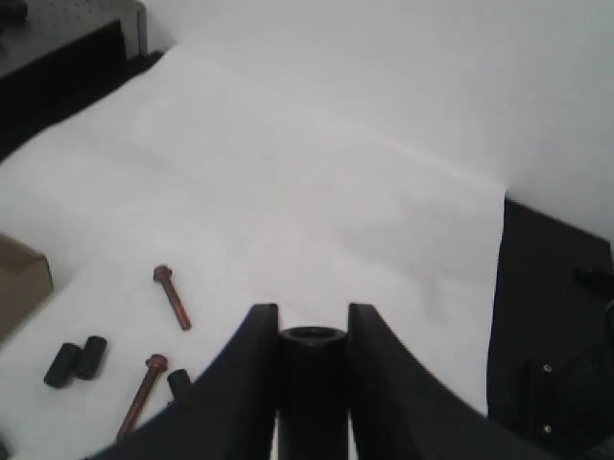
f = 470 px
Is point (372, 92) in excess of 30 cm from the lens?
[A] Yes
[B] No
[A] Yes
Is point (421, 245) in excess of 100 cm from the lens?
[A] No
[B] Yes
[A] No
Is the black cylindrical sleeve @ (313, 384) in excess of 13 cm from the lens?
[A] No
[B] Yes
[A] No
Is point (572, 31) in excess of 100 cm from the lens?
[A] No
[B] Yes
[A] No
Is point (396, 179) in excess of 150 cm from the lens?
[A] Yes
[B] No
[B] No
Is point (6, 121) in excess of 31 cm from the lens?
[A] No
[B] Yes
[B] Yes
